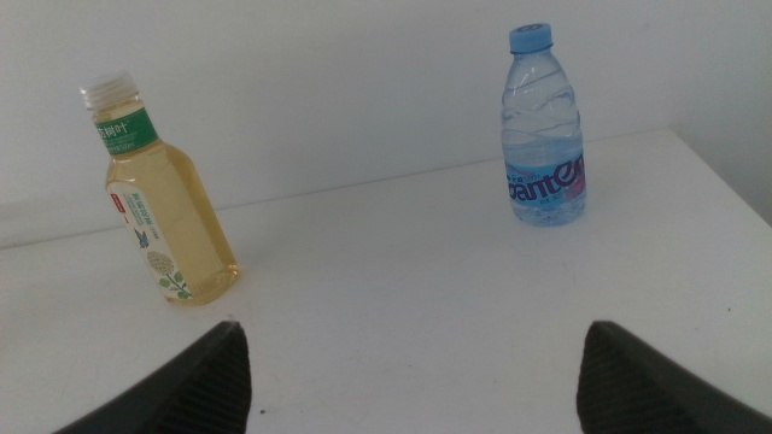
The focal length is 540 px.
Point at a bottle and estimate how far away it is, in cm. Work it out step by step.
Location: (157, 193)
Opposite edges: (117, 208), (195, 168)
Size in pixels = sqrt((195 - 117)**2 + (208 - 168)**2) = 88 px
Physical size ~ 7.0 cm
Distance = focal length * physical size / size in pixels = 540 * 7.0 / 88 = 43.0 cm
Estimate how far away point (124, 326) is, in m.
0.489
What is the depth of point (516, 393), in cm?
31.6
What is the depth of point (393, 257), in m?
0.483
